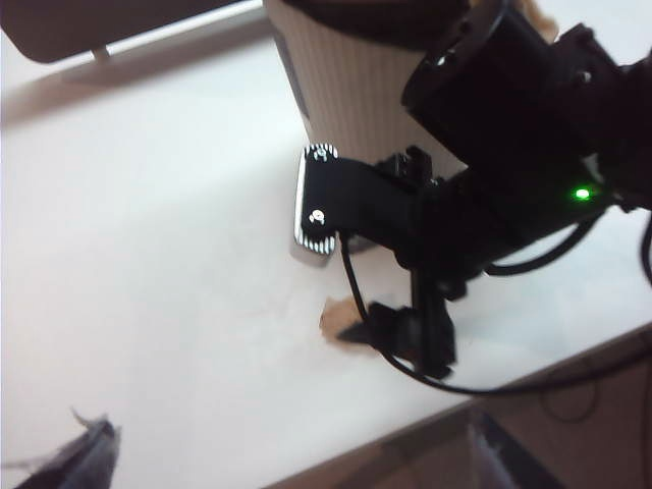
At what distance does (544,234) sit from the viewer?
9.45 inches

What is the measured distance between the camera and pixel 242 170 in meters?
0.581

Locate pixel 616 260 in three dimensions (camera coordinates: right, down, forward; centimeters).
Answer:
(27.2, 1.4, 44.9)

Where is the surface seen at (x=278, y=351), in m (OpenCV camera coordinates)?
(-0.054, 0.102, 0.442)

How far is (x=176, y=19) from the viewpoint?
2.426 ft

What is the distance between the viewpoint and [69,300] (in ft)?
1.657

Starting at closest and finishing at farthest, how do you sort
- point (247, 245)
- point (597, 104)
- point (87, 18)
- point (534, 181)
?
point (597, 104) → point (534, 181) → point (247, 245) → point (87, 18)

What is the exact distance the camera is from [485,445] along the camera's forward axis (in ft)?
0.278

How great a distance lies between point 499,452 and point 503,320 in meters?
0.373

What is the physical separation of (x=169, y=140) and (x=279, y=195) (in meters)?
0.195

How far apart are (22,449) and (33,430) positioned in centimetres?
1.8

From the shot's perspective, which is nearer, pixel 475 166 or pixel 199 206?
pixel 475 166

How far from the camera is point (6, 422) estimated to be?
0.438 m

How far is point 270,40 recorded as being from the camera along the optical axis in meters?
0.728

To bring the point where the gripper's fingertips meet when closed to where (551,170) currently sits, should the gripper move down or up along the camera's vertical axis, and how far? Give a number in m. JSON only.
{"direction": "up", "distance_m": 0.072}

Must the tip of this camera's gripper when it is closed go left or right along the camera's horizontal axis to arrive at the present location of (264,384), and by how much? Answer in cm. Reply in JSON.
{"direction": "left", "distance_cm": 5.6}

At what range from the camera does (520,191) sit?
0.223 m

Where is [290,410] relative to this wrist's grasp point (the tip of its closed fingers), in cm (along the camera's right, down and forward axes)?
(-3.0, 10.8, 31.6)

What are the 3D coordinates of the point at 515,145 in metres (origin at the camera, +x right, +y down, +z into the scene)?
(0.079, -0.044, 0.203)

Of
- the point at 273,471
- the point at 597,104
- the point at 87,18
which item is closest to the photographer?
the point at 597,104

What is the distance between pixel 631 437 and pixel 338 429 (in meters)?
0.949

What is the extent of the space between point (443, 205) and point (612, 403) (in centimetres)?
106.7

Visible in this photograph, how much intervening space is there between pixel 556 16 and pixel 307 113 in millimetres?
454

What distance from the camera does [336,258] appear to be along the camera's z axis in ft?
1.609

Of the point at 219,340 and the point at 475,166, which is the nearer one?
the point at 475,166

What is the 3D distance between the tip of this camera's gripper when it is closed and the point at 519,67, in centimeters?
16.3

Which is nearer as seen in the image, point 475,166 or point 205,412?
point 475,166
